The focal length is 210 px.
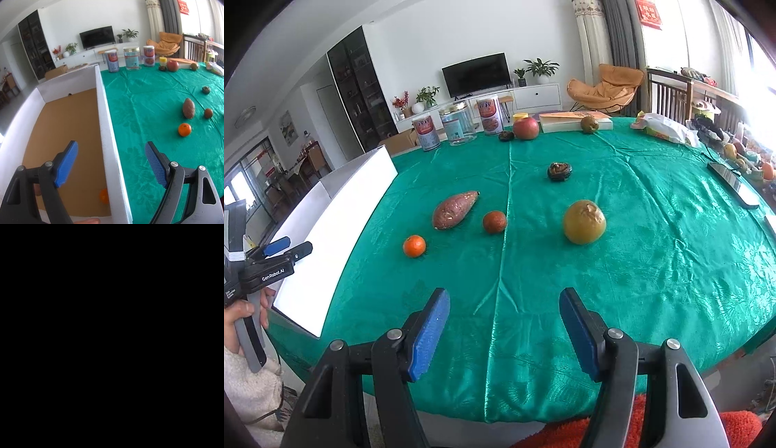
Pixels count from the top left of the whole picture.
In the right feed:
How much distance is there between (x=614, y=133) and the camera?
0.472 metres

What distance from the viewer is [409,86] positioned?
2275mm

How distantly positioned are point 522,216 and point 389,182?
404 millimetres

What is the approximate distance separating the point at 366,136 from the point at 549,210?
12.147 feet

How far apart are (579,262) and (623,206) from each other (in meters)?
0.124

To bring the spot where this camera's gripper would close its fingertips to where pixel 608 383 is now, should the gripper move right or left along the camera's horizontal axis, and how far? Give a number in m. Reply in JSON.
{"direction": "right", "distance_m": 0.032}

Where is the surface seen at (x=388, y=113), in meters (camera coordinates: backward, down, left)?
(-2.480, -1.867, 1.740)

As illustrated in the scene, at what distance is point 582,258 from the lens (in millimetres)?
231

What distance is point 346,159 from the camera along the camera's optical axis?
130.59 inches

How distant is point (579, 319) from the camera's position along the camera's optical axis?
8.4 cm

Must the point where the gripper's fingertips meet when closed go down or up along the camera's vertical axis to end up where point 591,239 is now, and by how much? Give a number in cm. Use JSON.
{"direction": "up", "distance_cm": 3.3}

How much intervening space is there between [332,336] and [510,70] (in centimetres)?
309.2

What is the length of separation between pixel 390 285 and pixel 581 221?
258 millimetres

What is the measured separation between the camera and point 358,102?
224.5 centimetres

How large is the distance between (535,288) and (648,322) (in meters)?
0.125

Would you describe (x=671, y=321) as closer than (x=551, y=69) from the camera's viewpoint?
Yes

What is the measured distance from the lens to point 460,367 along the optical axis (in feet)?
0.559

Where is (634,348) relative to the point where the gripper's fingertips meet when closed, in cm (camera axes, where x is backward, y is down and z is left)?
(6.9, 0.5, -4.8)

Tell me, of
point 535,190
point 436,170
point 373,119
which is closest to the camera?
point 535,190

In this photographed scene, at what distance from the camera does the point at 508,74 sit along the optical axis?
2.224 m

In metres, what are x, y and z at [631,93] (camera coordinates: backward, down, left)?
(-1.301, -1.272, -1.140)

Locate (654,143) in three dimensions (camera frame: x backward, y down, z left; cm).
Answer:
(-40.5, -24.2, -38.8)

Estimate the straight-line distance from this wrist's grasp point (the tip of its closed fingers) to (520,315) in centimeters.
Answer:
8.2

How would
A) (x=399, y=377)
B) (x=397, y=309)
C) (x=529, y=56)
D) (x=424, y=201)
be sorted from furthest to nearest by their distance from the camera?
(x=529, y=56) → (x=424, y=201) → (x=397, y=309) → (x=399, y=377)

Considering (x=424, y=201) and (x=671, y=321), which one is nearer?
(x=671, y=321)

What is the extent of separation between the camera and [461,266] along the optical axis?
0.260 metres
